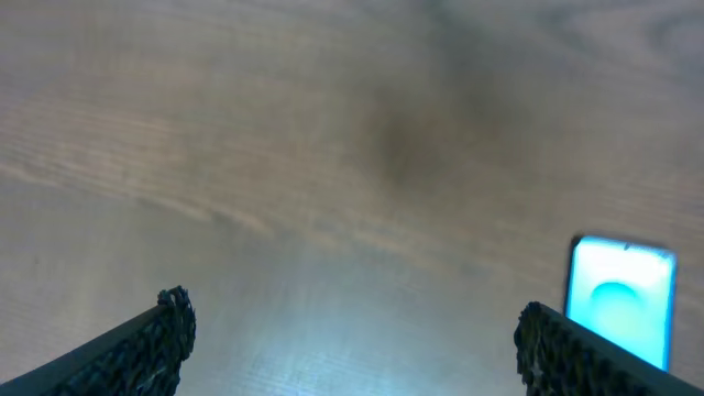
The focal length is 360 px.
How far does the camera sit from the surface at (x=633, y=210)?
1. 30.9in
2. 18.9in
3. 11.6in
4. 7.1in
3
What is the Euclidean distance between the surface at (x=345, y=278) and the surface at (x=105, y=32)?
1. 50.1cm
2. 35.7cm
2
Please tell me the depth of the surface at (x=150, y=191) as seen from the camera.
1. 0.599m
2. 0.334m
2
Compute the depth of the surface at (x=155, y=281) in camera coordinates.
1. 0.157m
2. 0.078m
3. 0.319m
3
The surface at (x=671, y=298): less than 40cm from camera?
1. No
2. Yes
2
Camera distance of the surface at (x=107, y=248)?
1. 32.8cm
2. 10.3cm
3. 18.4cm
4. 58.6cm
1
